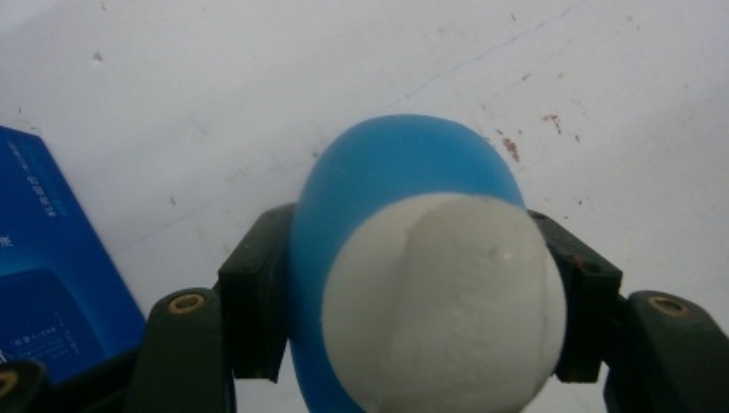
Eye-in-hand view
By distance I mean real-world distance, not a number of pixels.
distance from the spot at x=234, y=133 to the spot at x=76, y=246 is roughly 4.3 inches
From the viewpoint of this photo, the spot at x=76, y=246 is 8.2 inches away.
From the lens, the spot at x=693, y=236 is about 9.5 inches away.
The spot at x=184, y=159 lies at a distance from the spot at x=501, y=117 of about 8.0 inches.
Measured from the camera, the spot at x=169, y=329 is 2.4 inches away.
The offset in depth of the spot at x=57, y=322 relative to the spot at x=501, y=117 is -2.6 inches.
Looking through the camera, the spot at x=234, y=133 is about 9.3 inches away.
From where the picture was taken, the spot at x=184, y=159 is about 9.2 inches away.
